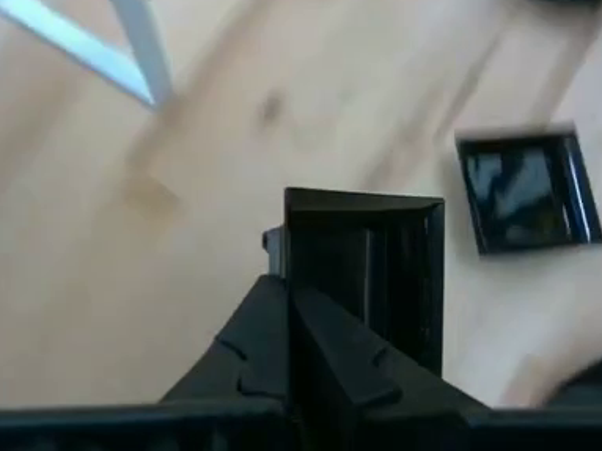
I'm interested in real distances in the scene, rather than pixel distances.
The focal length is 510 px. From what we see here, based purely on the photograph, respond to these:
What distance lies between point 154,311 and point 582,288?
0.212m

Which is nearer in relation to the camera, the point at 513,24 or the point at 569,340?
the point at 569,340

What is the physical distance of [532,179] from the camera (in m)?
0.268

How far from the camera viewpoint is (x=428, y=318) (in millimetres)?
124

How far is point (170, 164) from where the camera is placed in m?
0.259

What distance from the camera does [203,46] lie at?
274mm

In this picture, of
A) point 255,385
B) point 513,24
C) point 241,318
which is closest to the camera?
point 255,385

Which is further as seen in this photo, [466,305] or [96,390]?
[466,305]

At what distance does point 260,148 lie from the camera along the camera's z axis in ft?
0.872

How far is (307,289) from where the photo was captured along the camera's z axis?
0.332 feet

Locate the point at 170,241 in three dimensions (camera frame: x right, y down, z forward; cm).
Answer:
(-6.6, 0.8, 25.0)

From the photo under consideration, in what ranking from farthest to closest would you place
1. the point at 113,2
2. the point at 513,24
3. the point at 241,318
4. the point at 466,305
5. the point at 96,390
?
the point at 513,24 > the point at 466,305 > the point at 96,390 > the point at 113,2 > the point at 241,318

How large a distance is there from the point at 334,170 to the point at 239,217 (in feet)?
0.181

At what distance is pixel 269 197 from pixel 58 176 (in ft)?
0.359

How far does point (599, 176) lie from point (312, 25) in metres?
0.173

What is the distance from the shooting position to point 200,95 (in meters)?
0.268

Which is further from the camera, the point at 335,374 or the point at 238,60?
the point at 238,60

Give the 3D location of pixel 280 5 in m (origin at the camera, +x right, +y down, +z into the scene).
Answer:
(-0.012, -0.125, 0.285)

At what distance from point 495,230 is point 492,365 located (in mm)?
65

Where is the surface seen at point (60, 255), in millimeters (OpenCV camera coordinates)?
(-120, 15, 243)

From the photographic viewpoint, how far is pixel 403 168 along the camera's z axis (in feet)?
0.893

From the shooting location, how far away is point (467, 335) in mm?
257

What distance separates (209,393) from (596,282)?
262 millimetres
